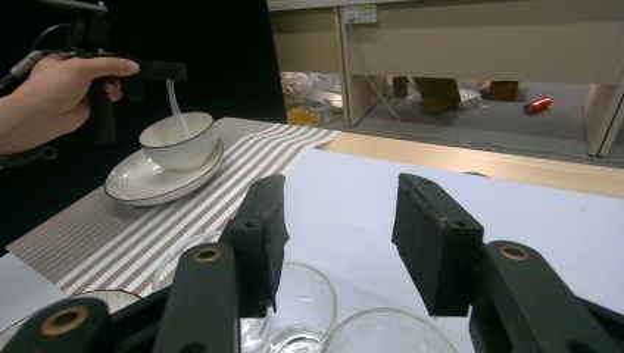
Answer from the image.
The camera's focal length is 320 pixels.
Q1. between the point at (396, 124) and the point at (246, 171) which is further from camera
A) the point at (246, 171) B) the point at (396, 124)
A1. B

Q2. What's the camera depth reading for the point at (370, 286)?
A) 89 millimetres B) 299 millimetres C) 549 millimetres D) 163 millimetres
A2. B

Q3. Which is farther away in this picture, the point at (275, 266) or the point at (200, 90)?
A) the point at (275, 266) B) the point at (200, 90)
A3. B

Q4. How far off is the point at (71, 264) from whoever took this picture?
A) 274 millimetres B) 389 millimetres
A4. B

